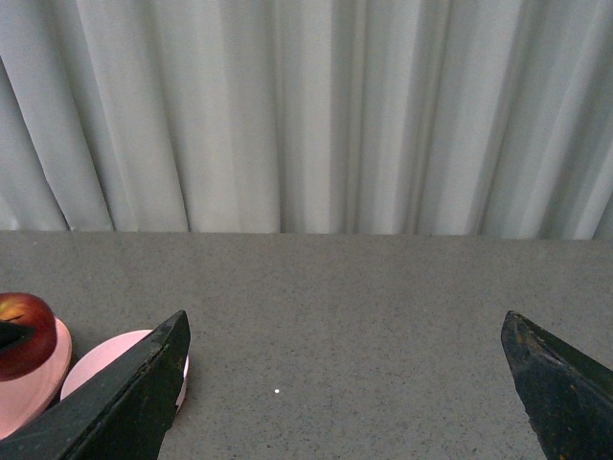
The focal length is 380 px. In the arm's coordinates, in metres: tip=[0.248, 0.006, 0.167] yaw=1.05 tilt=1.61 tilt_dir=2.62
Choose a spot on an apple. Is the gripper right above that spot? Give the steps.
Apple: at (21, 336)
Where the gripper would land: below the image
Error right in the image ~ -0.241 m
Error up in the image ~ 0.151 m
Image right, in the arm's axes = (cos(yaw), sin(yaw)) = (cos(1.05), sin(1.05)) = (0.498, 0.867)
Image up, in the arm's axes = (-sin(yaw), cos(yaw)) = (-0.867, 0.498)
Move = error right * image right + error up * image up = -0.241 * (0.498, 0.867) + 0.151 * (-0.867, 0.498) = (-0.251, -0.134) m
New position = tip + move = (0.248, 0.006) + (-0.251, -0.134) = (-0.003, -0.128) m
Distance to move = sqrt((-0.251)**2 + (-0.134)**2) = 0.285 m
Lined up (within 0.02 m)? 0.285 >= 0.02, so no
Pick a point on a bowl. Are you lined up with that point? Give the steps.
Bowl: at (102, 356)
Where the gripper would land: below the image
Error right in the image ~ -0.239 m
Error up in the image ~ 0.228 m
Image right, in the arm's axes = (cos(yaw), sin(yaw)) = (cos(1.05), sin(1.05)) = (0.498, 0.867)
Image up, in the arm's axes = (-sin(yaw), cos(yaw)) = (-0.867, 0.498)
Move = error right * image right + error up * image up = -0.239 * (0.498, 0.867) + 0.228 * (-0.867, 0.498) = (-0.317, -0.094) m
New position = tip + move = (0.248, 0.006) + (-0.317, -0.094) = (-0.069, -0.088) m
Distance to move = sqrt((-0.317)**2 + (-0.094)**2) = 0.331 m
Lined up (within 0.02 m)? 0.331 >= 0.02, so no
